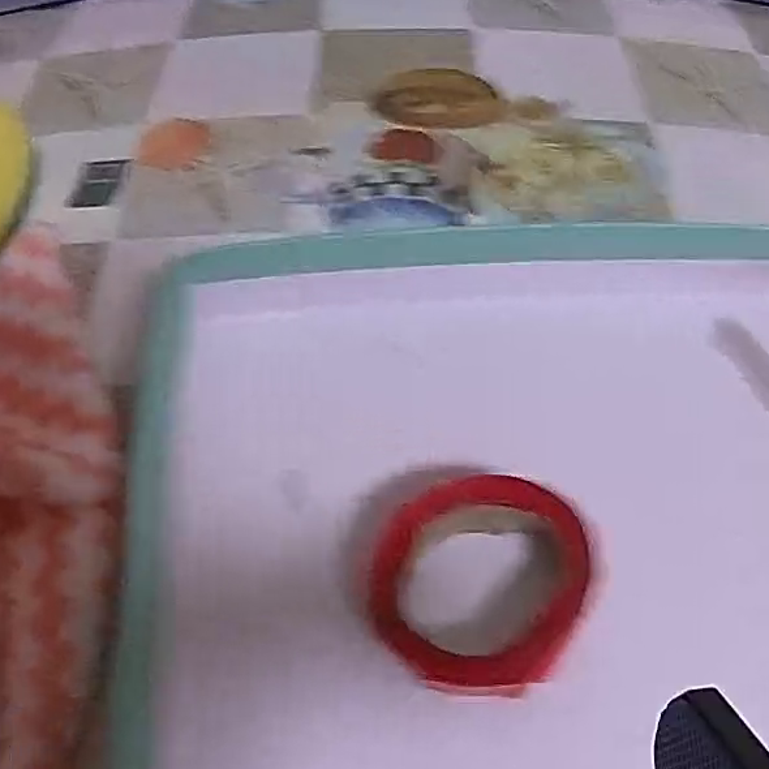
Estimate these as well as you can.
Prompt: Looking at this photo, what's the depth of the red tape roll in cm? Roughly is fine.
Response: 18 cm

Prompt: Across, is the red tape roll bigger than 3.7 cm?
Response: yes

